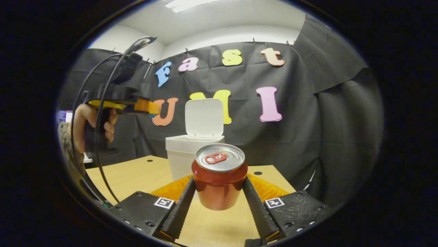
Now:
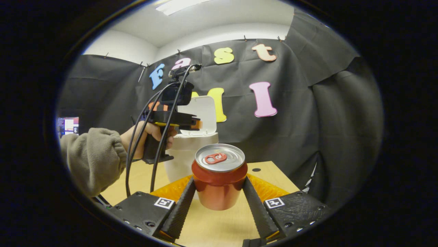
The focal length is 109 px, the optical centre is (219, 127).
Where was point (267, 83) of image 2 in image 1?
[274, 88]
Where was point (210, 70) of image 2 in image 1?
[217, 72]
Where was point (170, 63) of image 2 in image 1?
[177, 62]
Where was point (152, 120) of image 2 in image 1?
moved
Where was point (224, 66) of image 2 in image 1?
[232, 68]
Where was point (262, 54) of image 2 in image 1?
[270, 58]
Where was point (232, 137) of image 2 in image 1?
[237, 139]
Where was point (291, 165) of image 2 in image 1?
[291, 170]
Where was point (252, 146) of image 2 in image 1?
[255, 150]
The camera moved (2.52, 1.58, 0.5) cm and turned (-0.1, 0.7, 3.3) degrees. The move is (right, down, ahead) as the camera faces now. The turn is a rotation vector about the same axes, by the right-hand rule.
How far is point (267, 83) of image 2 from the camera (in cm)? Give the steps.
In image 1: (274, 88)
Lens distortion: too large to triangulate
Depth by eye ≈ 70.4 cm
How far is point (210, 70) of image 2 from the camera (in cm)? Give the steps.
In image 1: (217, 72)
Lens distortion: too large to triangulate
Depth by eye ≈ 87.5 cm
